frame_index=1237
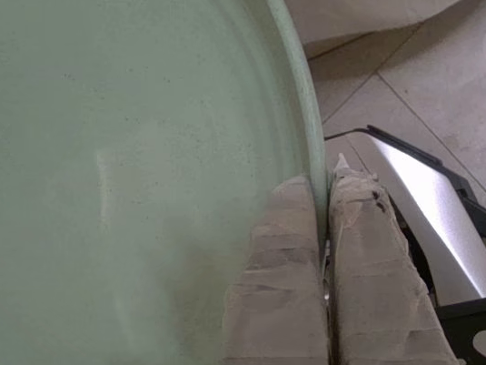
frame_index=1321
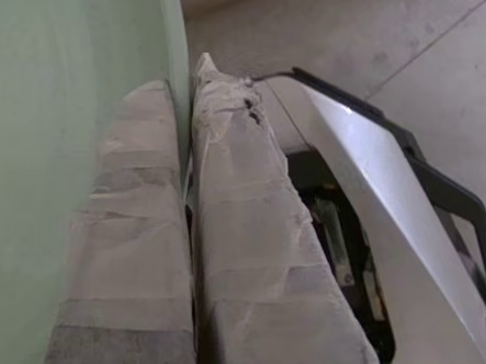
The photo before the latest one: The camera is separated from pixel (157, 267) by 0.206 metres.
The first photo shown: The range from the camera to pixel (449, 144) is 1.050 metres.
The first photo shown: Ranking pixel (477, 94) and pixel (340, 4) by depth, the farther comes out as pixel (477, 94).
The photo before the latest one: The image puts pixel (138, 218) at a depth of 0.208 metres.
